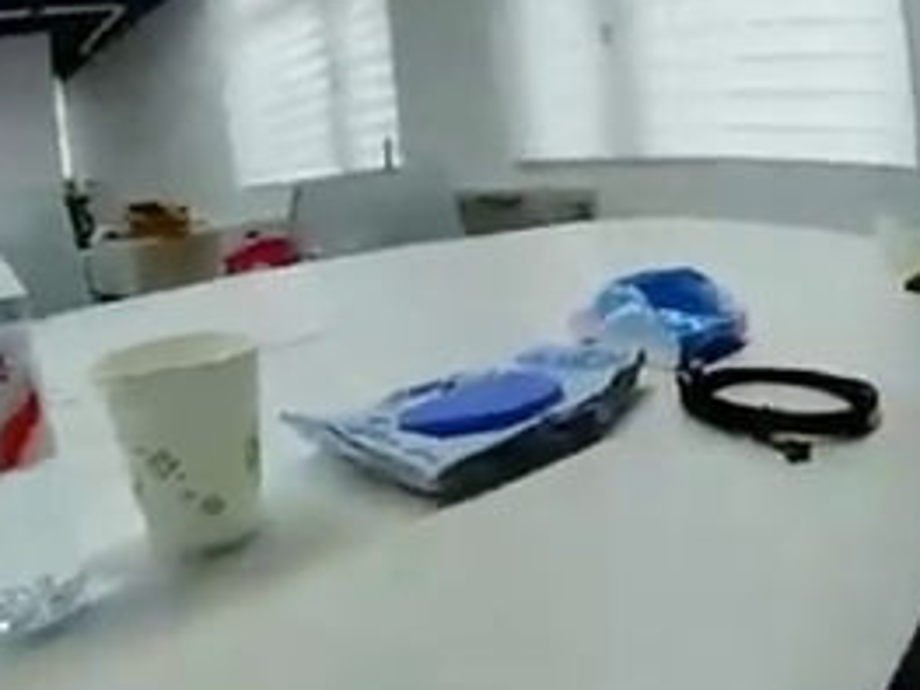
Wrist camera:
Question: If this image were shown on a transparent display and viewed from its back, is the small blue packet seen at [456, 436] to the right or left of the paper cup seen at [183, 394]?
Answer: Left

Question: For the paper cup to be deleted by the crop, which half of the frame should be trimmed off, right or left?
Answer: Left

